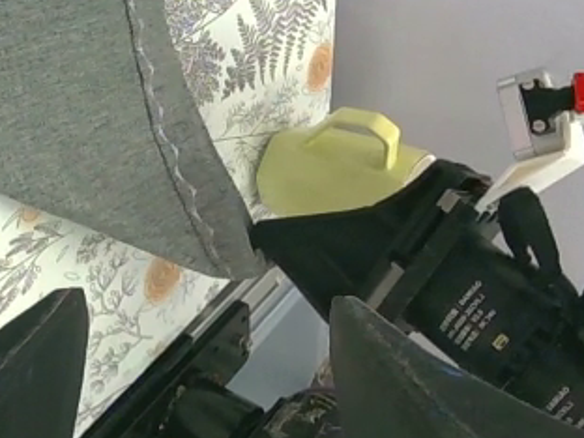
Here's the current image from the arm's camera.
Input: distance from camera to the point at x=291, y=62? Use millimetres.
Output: 537 mm
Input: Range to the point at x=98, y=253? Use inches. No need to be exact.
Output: 16 in
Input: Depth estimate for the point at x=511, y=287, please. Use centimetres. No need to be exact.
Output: 34 cm
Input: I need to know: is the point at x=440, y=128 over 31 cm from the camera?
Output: yes
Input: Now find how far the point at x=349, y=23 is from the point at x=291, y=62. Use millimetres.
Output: 112 mm
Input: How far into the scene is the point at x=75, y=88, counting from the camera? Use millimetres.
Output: 342 mm
